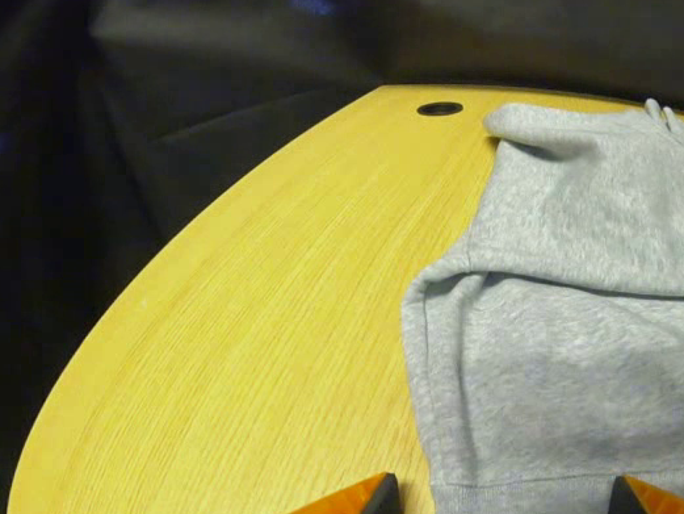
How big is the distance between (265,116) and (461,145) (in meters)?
0.356

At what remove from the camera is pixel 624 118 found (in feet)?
1.030

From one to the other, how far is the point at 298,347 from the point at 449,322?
0.080 metres

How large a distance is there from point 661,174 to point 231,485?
313 millimetres

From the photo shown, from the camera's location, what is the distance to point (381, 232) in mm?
274

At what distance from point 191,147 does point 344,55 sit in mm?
281

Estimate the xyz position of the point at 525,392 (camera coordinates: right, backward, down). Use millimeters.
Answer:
(70, -145, 61)

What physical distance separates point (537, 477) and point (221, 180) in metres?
0.667

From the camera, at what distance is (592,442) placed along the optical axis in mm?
118

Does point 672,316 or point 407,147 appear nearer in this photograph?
point 672,316

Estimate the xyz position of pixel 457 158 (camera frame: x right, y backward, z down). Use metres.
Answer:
(0.092, -0.341, -0.097)

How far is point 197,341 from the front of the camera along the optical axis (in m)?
0.238

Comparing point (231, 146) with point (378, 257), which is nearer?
point (378, 257)

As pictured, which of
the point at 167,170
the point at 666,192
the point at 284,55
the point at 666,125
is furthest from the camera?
the point at 167,170

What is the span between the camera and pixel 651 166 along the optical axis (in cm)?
21.1

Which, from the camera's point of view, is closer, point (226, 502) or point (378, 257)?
point (226, 502)

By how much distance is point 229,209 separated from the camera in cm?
36.5

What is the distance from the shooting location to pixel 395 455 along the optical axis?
0.488 feet

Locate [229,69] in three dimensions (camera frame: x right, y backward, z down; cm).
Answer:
(-19.3, -55.4, -30.9)

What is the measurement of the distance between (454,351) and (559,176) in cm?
15.4

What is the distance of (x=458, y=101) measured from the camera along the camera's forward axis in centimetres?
47.4

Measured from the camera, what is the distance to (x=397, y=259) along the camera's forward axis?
0.246 m

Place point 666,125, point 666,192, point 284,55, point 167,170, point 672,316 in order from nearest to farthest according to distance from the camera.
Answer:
point 672,316 < point 666,192 < point 666,125 < point 284,55 < point 167,170
